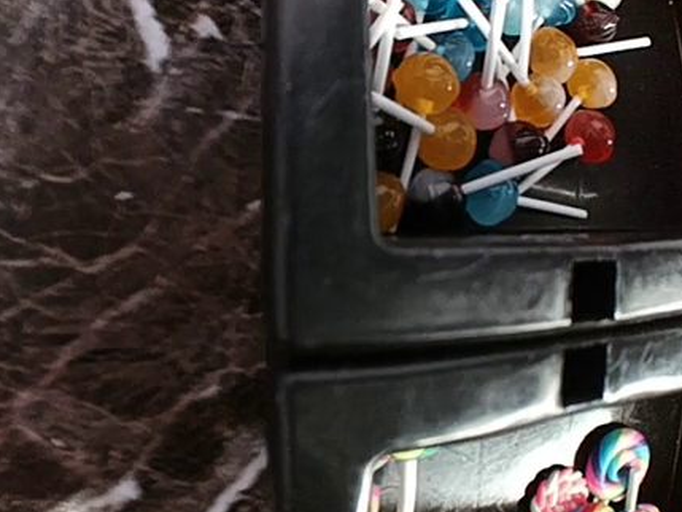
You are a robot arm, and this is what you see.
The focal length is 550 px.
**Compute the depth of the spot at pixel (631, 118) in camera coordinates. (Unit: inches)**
5.9 in

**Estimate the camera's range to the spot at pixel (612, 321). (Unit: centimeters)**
5.8 cm

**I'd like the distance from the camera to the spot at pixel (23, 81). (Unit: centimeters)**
9.2 cm

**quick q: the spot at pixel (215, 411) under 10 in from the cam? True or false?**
true

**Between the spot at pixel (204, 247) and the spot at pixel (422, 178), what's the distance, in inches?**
2.0 in

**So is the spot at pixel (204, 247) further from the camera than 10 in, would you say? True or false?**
false

